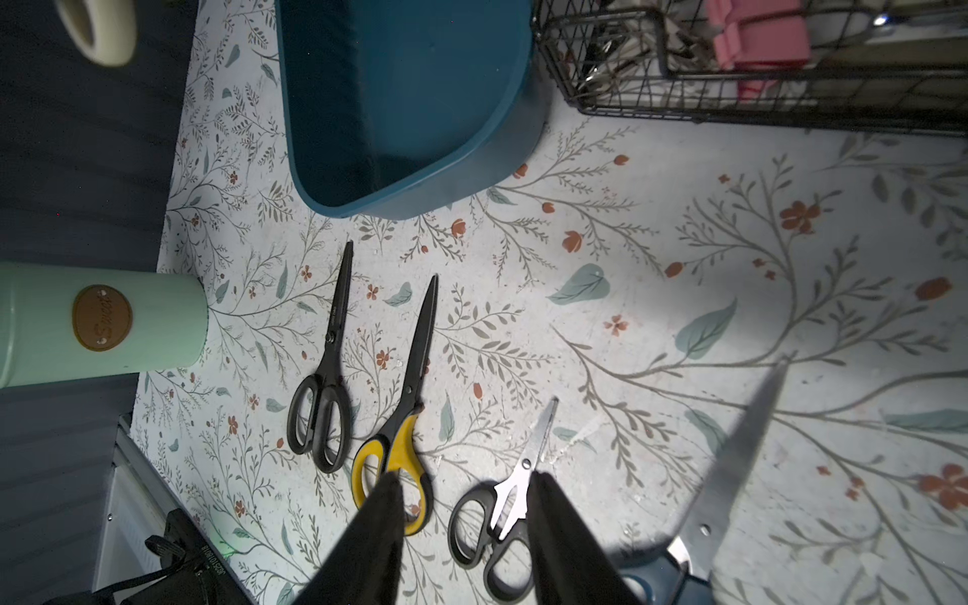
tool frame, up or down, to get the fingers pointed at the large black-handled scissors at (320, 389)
Shift down.
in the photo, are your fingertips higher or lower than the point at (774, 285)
The fingertips are lower in the photo.
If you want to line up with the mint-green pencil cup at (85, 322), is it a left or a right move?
Should be left.
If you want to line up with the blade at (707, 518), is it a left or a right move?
Should be right.
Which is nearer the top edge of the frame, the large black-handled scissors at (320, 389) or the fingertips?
The large black-handled scissors at (320, 389) is closer to the top edge than the fingertips.
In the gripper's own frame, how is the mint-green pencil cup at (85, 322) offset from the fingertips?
You'd move 34.6 cm to the left, 6.7 cm down and 19.7 cm forward.
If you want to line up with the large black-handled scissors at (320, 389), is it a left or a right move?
Should be left.
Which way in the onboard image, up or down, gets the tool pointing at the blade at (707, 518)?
Move the hand down.
